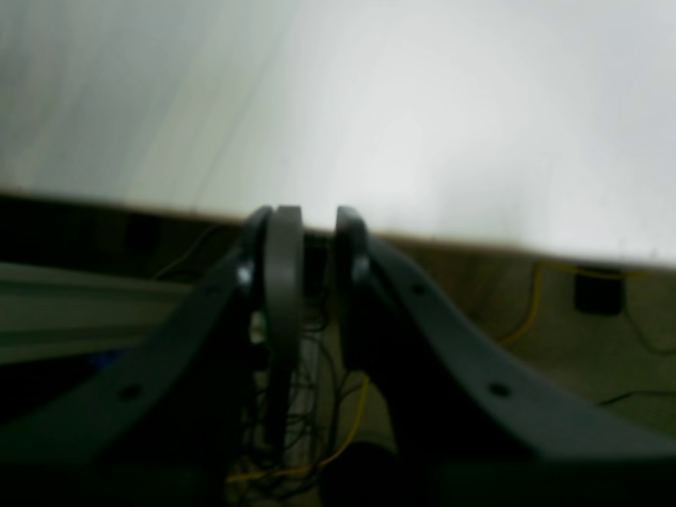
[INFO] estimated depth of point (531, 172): 20.9 cm.
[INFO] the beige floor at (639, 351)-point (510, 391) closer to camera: Point (510, 391).
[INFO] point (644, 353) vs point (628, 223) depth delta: 62.9 cm.
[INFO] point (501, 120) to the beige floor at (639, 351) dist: 85.5 cm.
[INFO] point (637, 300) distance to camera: 84.1 cm.
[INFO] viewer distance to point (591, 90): 21.1 cm.
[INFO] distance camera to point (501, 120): 21.8 cm.
